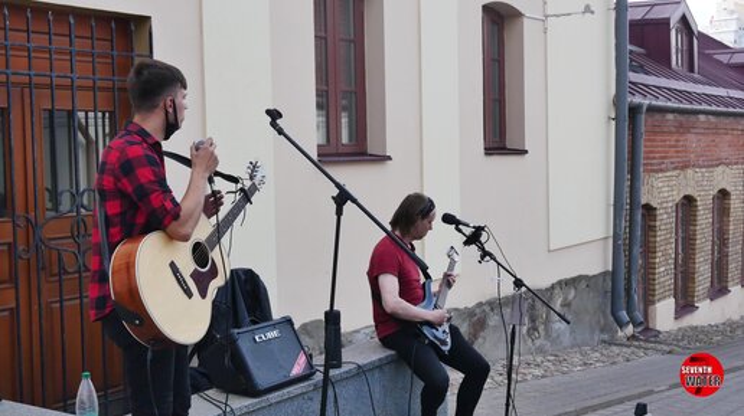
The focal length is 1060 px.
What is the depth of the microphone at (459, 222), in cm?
564.1
